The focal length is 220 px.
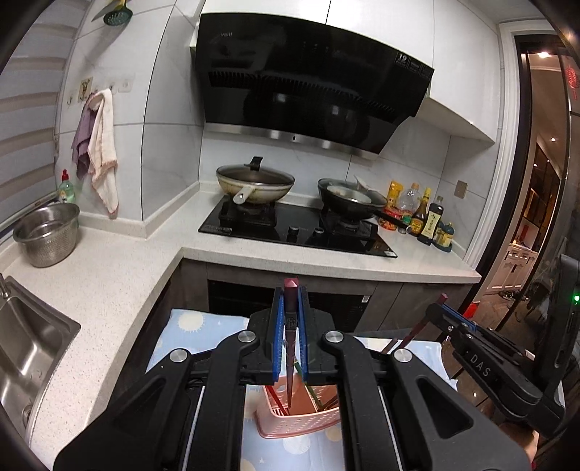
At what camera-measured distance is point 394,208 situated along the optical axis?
115.0cm

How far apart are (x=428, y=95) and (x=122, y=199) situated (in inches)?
46.03

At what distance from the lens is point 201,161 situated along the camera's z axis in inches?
42.35

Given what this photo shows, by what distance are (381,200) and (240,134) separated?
2.466ft

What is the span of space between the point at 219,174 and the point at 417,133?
1.125 m

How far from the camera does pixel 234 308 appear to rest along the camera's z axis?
0.764 metres

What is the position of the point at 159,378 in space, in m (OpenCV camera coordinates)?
(-0.044, 0.048, 0.054)

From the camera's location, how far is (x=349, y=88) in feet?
2.259

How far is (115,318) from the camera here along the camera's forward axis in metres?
0.323

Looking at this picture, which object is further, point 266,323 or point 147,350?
point 147,350

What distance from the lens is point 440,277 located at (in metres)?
0.764

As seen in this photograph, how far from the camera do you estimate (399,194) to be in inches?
46.72

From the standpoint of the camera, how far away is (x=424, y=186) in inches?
47.69

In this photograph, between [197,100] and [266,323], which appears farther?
[197,100]

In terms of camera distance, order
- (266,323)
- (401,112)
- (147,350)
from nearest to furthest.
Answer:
1. (266,323)
2. (147,350)
3. (401,112)

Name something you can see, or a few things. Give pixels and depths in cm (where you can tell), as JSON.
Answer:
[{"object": "sun-patterned cloth", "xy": [192, 326], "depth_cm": 43.3}, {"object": "pink perforated basket", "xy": [301, 417], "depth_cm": 20.1}, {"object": "steel colander", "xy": [47, 232]}]

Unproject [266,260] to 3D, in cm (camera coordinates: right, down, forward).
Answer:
(-7.2, 7.4, 65.8)

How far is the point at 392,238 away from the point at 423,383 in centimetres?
106.0
